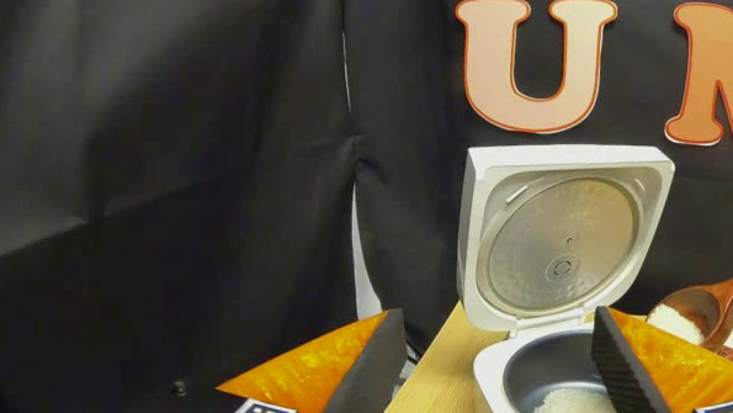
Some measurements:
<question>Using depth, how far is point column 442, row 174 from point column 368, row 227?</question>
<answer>About 26.1 cm, straight-line.</answer>
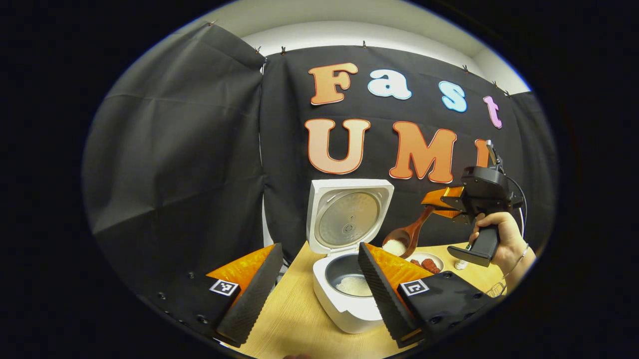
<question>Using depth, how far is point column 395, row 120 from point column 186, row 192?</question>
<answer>About 99.3 cm, straight-line.</answer>
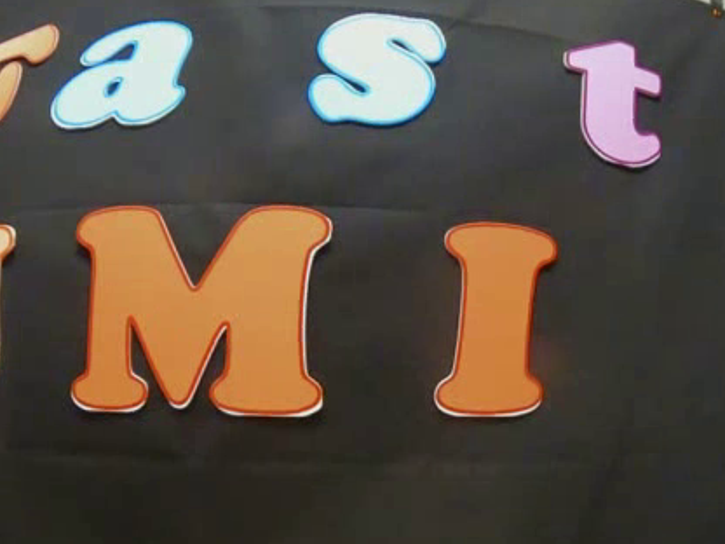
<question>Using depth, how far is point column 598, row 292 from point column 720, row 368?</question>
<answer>About 29.8 cm, straight-line.</answer>
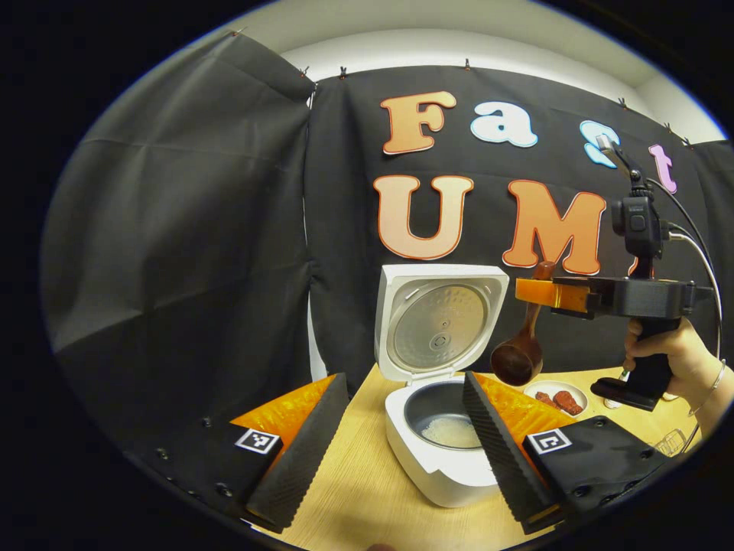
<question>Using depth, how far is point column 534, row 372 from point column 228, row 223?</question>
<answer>About 78.4 cm, straight-line.</answer>
